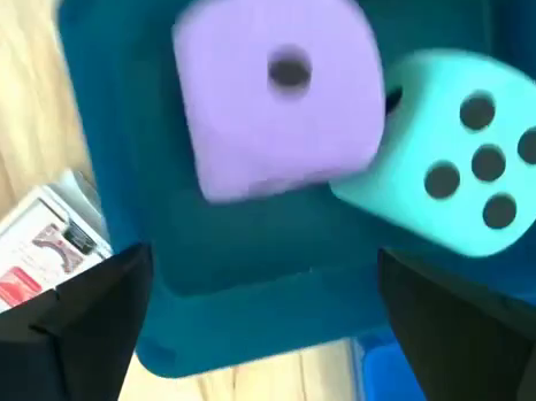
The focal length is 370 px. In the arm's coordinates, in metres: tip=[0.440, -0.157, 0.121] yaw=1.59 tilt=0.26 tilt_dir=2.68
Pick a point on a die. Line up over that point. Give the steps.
Die: at (458, 182)
Spot straight below the gripper: (222, 200)
Gap right in the image ≈ 0.092 m
Gap up in the image ≈ 0.018 m
Image right, in the arm's axes = (cos(yaw), sin(yaw)) = (cos(1.59), sin(1.59)) = (-0.019, 1.000)
Image up, in the arm's axes = (-sin(yaw), cos(yaw)) = (-1.000, -0.019)
Move = gap right × image right + gap up × image up = 0.092 × (-0.019, 1.000) + 0.018 × (-1.000, -0.019) = (-0.020, 0.092) m
Target = tip + move = (0.440, -0.157) + (-0.020, 0.092) = (0.420, -0.065) m
Distance to move = √((-0.020)² + 0.092²) = 0.094 m
Lined up before moving (within 0.02 m)? 0.094 ≥ 0.02, so no
